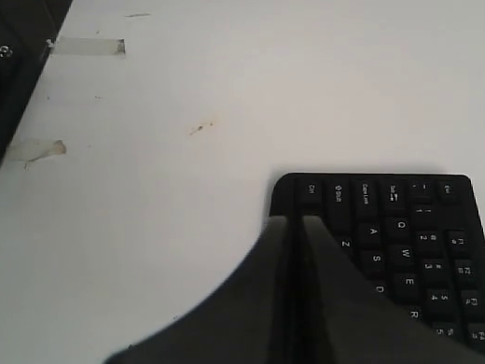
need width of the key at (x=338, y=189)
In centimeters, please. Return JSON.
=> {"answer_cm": 1.6}
